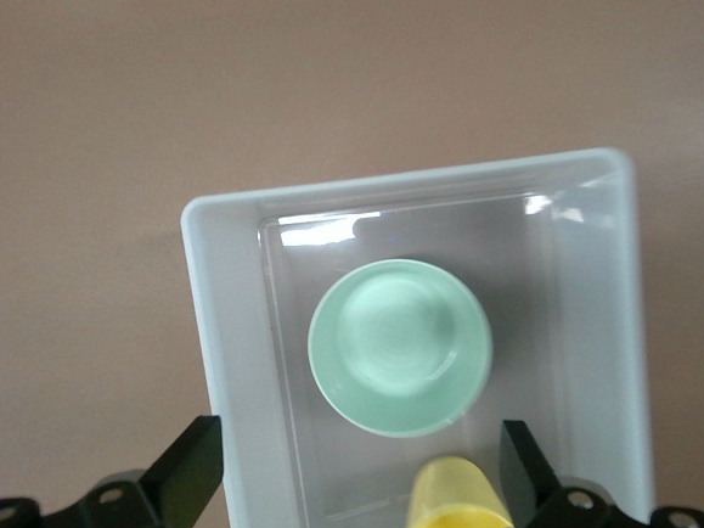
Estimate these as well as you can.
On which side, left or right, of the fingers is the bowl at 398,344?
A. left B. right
B

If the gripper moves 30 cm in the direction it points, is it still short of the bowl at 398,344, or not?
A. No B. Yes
A

